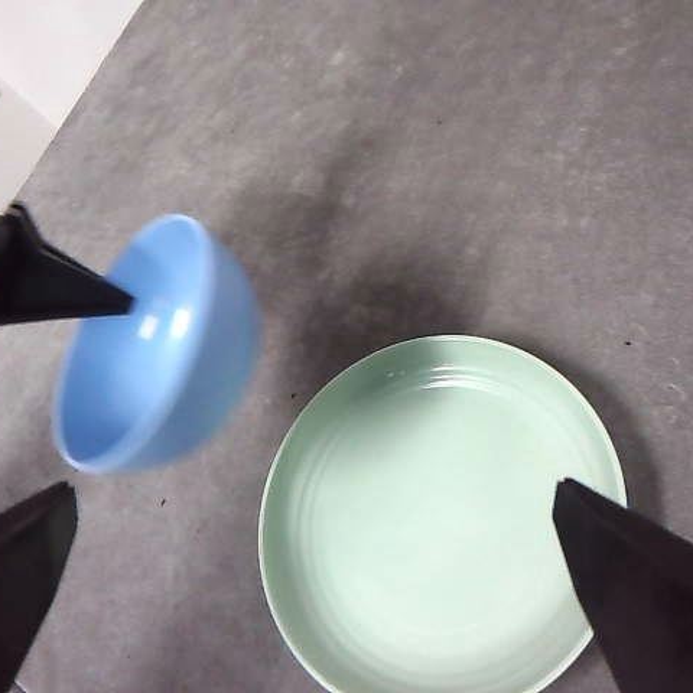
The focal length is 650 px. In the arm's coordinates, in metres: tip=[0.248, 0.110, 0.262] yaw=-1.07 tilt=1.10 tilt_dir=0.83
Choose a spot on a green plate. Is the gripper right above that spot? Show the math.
Green plate: pixel (413, 569)
Going straight down, the gripper lands at: (598, 686)
Offset right in the picture ≈ -0.077 m
Offset up in the picture ≈ 0.059 m
Picture right, in the arm's axes = (cos(yaw), sin(yaw)) = (cos(-1.07), sin(-1.07)) = (0.480, -0.877)
Picture up, in the arm's axes = (-sin(yaw), cos(yaw)) = (0.877, 0.480)
Move = offset right × picture right + offset up × picture up = -0.077 × (0.480, -0.877) + 0.059 × (0.877, 0.480) = (0.015, 0.096) m
Target = tip + move = (0.248, 0.110) + (0.015, 0.096) = (0.263, 0.206) m
Length of the move = √(0.015² + 0.096²) = 0.097 m
Lined up (within 0.02 m)? 0.097 ≥ 0.02, so no
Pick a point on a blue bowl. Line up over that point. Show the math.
Blue bowl: pixel (153, 376)
Going straight down, the gripper lands at: (598, 686)
Offset right in the picture ≈ -0.209 m
Offset up in the picture ≈ 0.180 m
Picture right, in the arm's axes = (cos(yaw), sin(yaw)) = (cos(-1.07), sin(-1.07)) = (0.480, -0.877)
Picture up, in the arm's axes = (-sin(yaw), cos(yaw)) = (0.877, 0.480)
Move = offset right × picture right + offset up × picture up = -0.209 × (0.480, -0.877) + 0.180 × (0.877, 0.480) = (0.058, 0.270) m
Target = tip + move = (0.248, 0.110) + (0.058, 0.270) = (0.306, 0.380) m
Length of the move = √(0.058² + 0.270²) = 0.276 m
Lined up to begin with (within 0.02 m)? 0.276 ≥ 0.02, so no
